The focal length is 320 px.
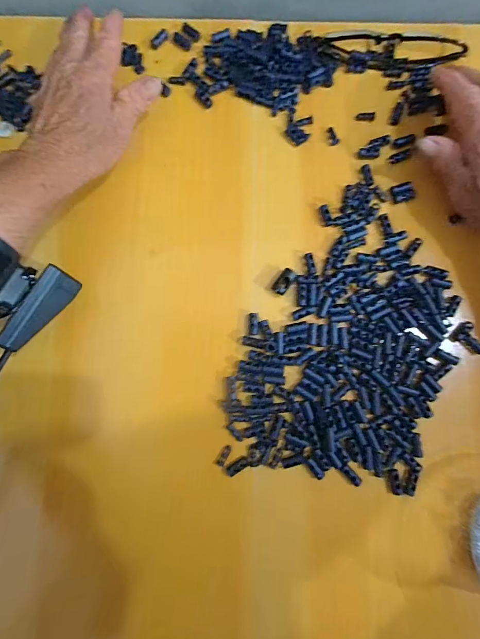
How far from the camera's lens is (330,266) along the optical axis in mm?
277

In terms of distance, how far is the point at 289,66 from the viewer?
29.7 cm

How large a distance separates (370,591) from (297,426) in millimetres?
142

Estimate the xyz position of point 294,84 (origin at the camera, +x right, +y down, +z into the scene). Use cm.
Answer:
(5.0, -21.5, 29.6)

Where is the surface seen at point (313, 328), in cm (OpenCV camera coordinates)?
(6.1, 0.7, 26.8)

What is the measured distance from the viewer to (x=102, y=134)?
24.3 cm

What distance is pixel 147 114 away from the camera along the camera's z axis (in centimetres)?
29.4

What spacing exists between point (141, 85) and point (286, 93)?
128 millimetres

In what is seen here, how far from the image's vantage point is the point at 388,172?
292 mm

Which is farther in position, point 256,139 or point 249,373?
point 256,139

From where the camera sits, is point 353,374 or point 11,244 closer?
point 11,244

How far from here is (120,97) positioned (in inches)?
10.09

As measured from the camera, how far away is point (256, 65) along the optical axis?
0.969ft

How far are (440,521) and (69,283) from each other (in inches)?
13.65

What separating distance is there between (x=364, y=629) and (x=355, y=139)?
0.408 m

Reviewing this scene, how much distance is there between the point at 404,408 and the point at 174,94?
34.0 centimetres

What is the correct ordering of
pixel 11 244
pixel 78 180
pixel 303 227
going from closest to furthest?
pixel 11 244 → pixel 78 180 → pixel 303 227

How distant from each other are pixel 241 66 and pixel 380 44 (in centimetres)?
13.3

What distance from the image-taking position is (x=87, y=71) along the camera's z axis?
0.243m

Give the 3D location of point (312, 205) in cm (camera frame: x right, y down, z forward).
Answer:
(6.5, -10.2, 29.0)

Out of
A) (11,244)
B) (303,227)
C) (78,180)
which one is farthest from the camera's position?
(303,227)

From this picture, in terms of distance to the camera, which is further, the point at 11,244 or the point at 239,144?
the point at 239,144

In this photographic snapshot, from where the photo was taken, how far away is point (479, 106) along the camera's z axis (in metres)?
0.245
